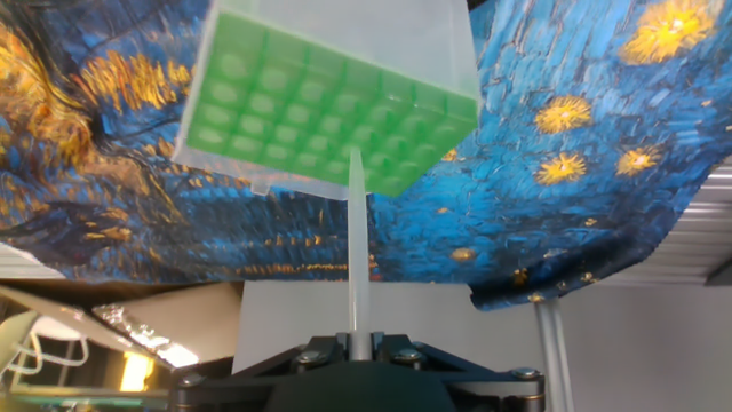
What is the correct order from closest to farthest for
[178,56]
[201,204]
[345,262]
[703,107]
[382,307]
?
[178,56] < [703,107] < [201,204] < [345,262] < [382,307]

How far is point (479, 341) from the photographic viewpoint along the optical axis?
0.834m

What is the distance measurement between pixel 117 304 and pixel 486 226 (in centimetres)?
98.5

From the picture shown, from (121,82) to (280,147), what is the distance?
0.234m

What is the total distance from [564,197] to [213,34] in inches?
18.84

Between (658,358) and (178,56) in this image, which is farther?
(658,358)

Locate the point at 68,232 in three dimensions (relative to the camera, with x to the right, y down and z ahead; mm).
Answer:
(-386, 40, 667)

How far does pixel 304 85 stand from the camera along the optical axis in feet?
0.715

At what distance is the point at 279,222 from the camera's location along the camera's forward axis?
0.659m

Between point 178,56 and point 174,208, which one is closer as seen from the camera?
point 178,56

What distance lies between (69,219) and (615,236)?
2.257ft

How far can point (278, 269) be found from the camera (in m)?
0.812

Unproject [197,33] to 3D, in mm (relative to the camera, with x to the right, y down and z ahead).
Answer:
(-123, -120, 372)

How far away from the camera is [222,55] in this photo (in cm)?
20.4

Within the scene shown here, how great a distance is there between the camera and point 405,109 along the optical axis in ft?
0.759

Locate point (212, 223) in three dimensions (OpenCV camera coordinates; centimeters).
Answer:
(-20.0, 2.8, 66.1)

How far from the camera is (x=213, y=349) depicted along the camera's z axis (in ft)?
5.412

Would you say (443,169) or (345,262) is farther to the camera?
(345,262)

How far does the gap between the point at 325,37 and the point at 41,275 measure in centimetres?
85.0

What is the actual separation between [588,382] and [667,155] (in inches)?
17.74

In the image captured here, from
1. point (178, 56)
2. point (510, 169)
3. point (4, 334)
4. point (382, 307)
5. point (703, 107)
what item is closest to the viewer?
point (178, 56)

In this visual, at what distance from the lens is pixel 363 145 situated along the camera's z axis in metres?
0.257

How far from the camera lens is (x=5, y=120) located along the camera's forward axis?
0.465 metres
